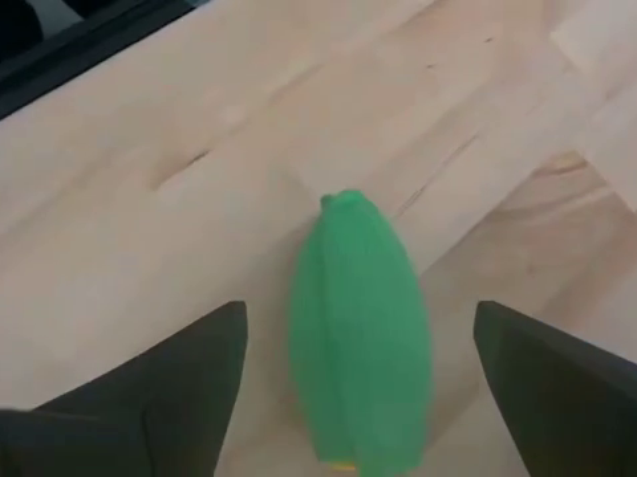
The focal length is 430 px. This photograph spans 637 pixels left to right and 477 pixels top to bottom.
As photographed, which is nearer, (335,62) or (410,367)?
(410,367)

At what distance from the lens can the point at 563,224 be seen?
196 millimetres

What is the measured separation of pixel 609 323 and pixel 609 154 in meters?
0.084

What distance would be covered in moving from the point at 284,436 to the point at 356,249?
76 millimetres

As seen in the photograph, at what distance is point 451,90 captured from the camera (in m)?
0.202

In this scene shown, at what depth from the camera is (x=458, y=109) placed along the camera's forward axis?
20.0 cm

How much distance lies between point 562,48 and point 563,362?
0.207 meters

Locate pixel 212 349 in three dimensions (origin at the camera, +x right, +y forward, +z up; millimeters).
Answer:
(-20, 81, -21)

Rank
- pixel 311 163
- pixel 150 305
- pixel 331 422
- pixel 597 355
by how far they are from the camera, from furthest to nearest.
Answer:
pixel 311 163
pixel 150 305
pixel 331 422
pixel 597 355

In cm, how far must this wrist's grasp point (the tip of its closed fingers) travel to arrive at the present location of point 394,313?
3.1

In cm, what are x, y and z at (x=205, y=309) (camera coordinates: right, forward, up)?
(-4.3, 16.3, -2.7)

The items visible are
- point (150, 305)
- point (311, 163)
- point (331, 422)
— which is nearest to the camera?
point (331, 422)

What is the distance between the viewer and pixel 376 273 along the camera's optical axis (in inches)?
5.48

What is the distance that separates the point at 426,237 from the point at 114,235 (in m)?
0.125

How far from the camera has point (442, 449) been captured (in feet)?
0.544

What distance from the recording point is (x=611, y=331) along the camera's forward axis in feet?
0.619

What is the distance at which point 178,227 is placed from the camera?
0.167 m

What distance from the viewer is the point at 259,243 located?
17.1 centimetres

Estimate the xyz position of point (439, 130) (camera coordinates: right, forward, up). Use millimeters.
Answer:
(56, 196, 49)

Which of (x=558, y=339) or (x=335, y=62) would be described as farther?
(x=335, y=62)

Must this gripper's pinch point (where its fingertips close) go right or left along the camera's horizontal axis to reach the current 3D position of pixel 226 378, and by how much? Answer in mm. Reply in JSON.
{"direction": "left", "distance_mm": 32}

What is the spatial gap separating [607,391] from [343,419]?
8.0 cm

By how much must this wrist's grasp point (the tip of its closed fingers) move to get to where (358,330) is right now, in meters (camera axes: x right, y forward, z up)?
(0.000, 0.023, -0.009)

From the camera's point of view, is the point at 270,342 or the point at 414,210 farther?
the point at 414,210

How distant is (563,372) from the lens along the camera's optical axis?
7.3 centimetres

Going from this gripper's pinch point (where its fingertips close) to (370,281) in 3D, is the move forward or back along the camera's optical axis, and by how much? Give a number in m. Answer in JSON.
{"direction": "forward", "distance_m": 0.029}

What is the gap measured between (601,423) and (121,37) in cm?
20.4
